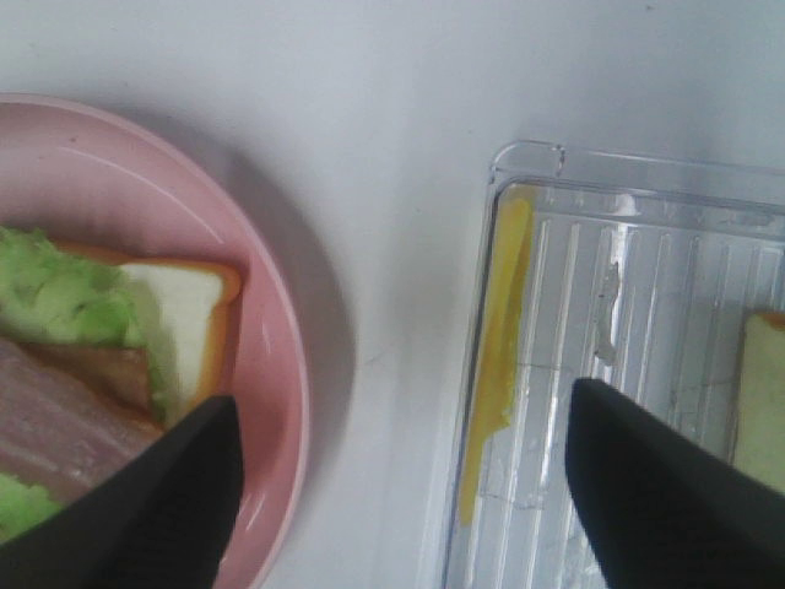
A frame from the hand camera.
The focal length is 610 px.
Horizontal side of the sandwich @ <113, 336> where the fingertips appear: right
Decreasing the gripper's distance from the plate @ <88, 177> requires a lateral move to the left.
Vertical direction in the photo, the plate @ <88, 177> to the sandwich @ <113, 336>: down.
